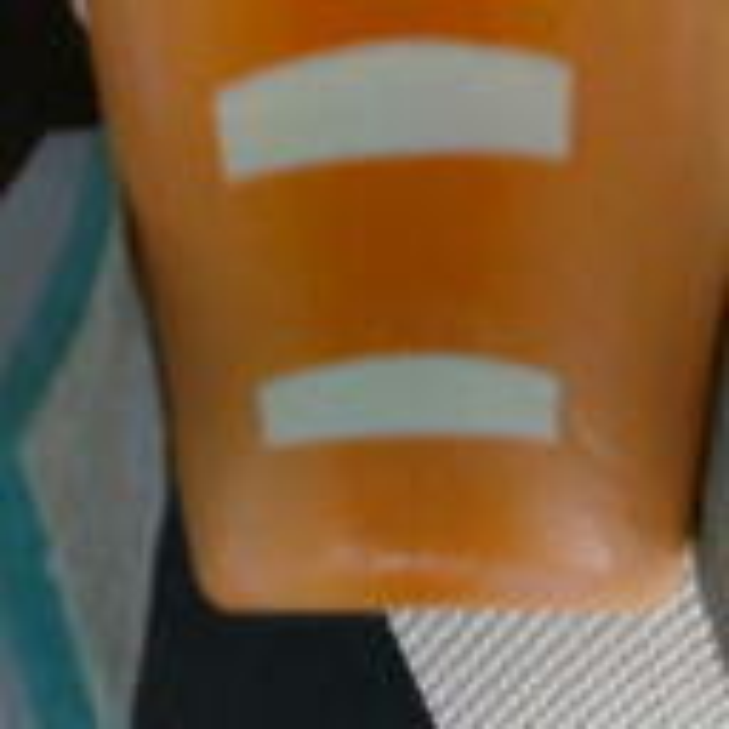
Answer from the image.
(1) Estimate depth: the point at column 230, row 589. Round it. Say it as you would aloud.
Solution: seven centimetres
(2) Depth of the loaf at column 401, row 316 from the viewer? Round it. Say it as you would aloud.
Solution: six centimetres
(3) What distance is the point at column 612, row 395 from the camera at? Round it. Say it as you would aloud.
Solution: six centimetres
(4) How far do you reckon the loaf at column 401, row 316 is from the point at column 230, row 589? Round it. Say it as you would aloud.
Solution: three centimetres
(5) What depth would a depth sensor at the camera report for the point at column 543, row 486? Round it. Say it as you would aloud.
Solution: six centimetres
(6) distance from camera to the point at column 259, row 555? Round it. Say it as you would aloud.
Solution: seven centimetres
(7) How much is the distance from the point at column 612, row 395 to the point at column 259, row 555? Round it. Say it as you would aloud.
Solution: three centimetres
